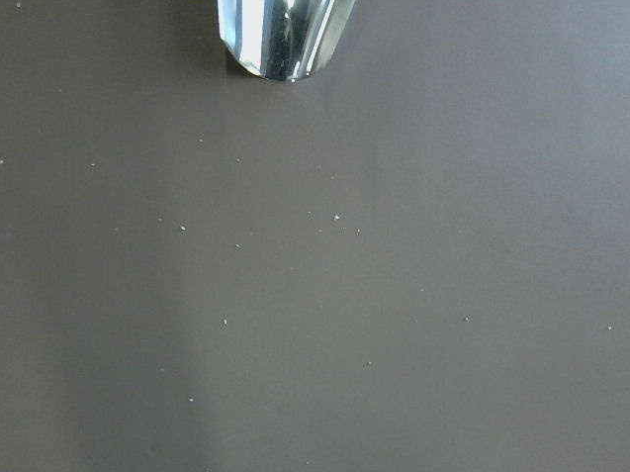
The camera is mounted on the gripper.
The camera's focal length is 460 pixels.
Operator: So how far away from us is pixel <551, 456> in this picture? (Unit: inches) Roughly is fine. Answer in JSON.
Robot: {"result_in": 14}
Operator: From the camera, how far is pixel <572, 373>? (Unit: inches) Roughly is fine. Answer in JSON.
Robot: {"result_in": 14}
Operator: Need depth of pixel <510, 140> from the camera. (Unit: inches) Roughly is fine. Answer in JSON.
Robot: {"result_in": 13}
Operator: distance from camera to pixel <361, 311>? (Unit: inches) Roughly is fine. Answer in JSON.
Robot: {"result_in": 13}
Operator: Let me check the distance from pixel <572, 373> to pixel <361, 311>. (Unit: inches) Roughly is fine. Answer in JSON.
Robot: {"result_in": 7}
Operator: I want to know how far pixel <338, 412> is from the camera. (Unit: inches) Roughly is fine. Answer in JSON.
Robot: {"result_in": 13}
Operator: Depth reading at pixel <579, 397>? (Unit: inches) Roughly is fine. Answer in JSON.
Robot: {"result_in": 14}
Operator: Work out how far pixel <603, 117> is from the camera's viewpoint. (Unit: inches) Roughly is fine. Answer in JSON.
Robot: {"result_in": 13}
